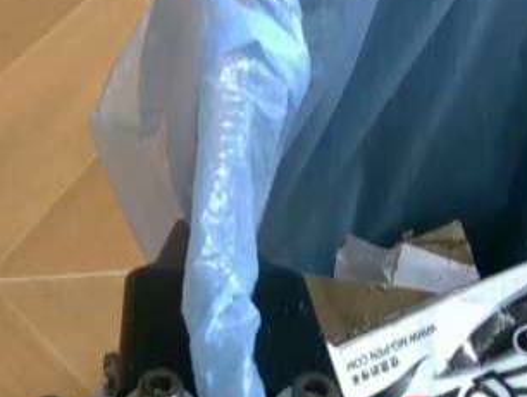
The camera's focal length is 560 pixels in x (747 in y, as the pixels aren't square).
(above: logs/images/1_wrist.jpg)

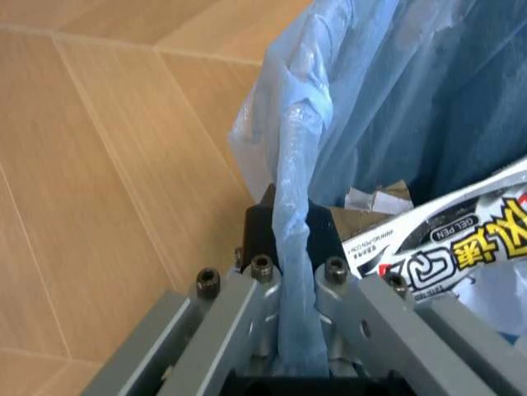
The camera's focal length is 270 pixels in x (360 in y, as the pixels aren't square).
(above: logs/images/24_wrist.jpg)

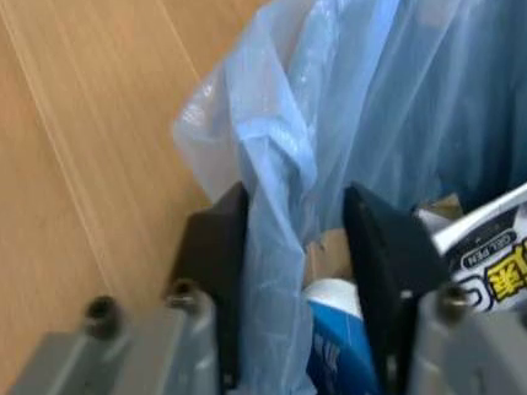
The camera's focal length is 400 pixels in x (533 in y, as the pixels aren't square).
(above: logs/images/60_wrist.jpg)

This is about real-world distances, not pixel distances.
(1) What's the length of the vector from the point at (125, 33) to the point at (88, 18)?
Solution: Just about 4.0 centimetres.
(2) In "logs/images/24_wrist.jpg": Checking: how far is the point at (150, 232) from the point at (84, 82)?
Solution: About 26.8 centimetres, straight-line.
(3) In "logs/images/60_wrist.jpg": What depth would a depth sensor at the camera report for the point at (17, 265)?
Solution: Maybe 34.1 centimetres.
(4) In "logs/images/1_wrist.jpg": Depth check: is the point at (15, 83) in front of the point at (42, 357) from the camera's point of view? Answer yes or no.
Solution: no
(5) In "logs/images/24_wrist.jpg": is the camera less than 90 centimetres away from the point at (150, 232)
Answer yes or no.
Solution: yes
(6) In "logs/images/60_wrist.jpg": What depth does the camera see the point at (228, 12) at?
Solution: The point at (228, 12) sits about 42.1 centimetres away.
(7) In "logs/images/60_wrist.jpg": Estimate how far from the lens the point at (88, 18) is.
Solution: About 40.8 centimetres.
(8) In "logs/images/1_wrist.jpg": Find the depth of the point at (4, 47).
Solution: Depth: 64.3 centimetres.
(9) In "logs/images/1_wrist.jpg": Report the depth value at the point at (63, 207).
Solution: About 56.2 centimetres from the camera.
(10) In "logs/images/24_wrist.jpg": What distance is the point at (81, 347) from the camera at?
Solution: I'd estimate 36.6 centimetres.
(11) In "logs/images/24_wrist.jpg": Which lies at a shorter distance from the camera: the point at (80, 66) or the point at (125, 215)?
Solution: The point at (125, 215), it seems.
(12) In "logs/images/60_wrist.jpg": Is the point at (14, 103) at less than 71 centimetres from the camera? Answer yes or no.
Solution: yes
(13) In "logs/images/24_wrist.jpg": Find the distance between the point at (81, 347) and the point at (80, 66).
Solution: Around 37.8 centimetres, point to point.
